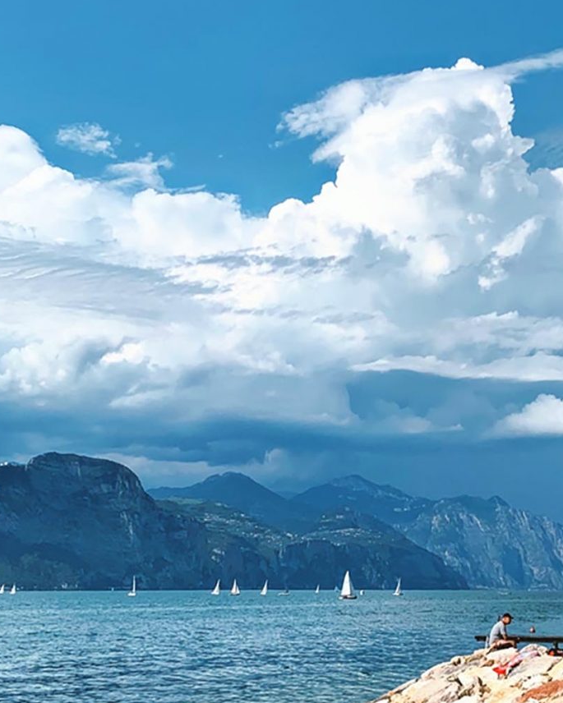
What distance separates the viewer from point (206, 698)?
3542 centimetres

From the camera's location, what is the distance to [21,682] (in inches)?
1623

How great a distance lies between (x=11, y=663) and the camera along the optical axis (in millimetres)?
50108

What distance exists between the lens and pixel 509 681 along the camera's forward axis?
2759cm

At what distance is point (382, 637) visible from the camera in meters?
78.1

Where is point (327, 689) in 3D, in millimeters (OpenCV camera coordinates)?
(1666, 12329, 39424)

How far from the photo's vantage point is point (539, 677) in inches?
1081

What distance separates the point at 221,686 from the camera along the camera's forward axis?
39285 millimetres

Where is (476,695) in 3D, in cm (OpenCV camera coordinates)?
(505, 900, 2811)

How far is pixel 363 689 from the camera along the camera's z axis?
132 ft

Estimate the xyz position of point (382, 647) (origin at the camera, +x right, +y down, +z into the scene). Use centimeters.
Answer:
(611, 1809, 6600)

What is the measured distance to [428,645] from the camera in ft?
224
